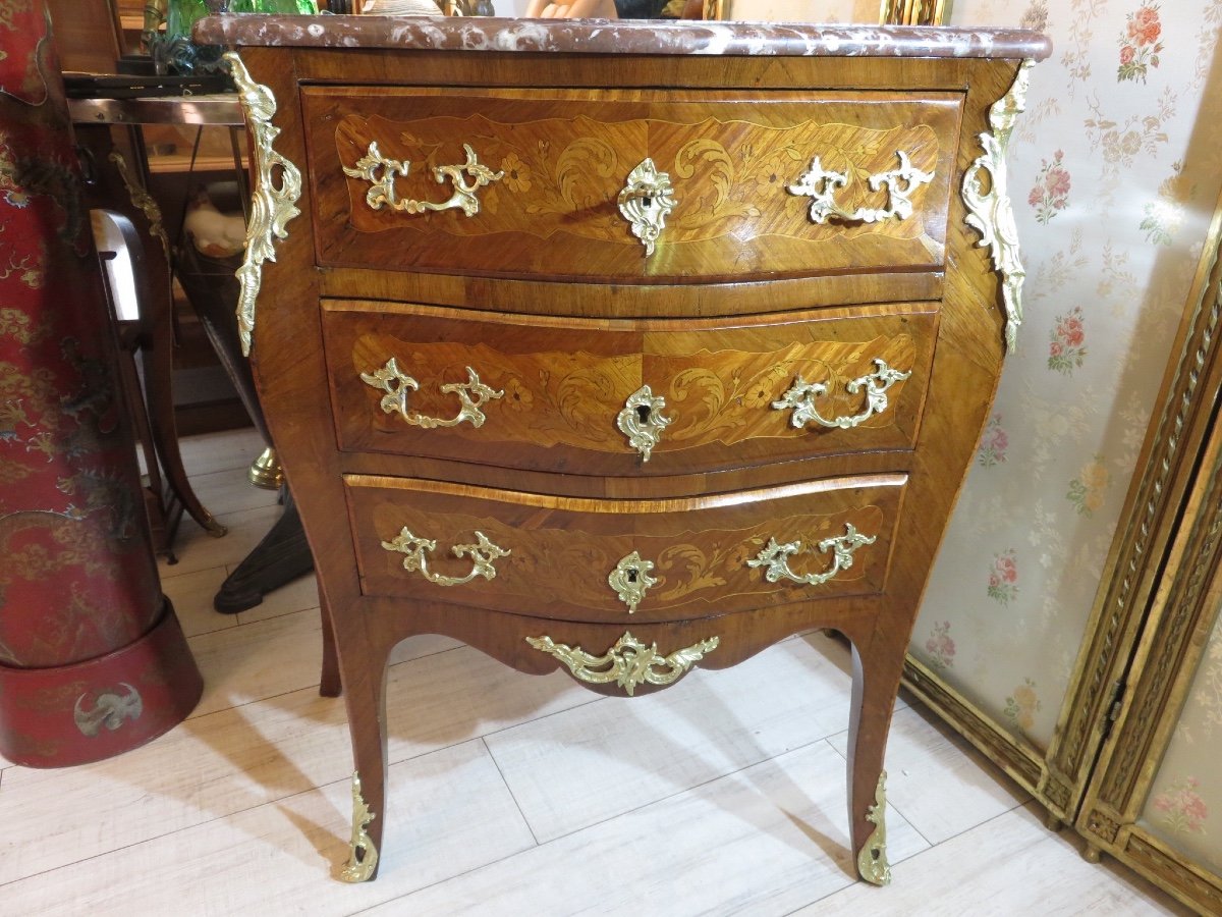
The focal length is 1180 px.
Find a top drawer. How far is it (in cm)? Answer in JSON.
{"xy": [591, 165], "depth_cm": 81.2}
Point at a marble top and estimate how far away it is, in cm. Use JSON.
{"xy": [621, 39], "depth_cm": 76.8}
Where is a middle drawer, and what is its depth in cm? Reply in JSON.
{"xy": [625, 387], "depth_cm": 87.3}
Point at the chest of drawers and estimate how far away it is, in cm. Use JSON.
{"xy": [624, 340], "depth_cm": 85.5}
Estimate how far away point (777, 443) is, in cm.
92.1
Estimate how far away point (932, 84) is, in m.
0.825
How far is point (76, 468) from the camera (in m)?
1.193
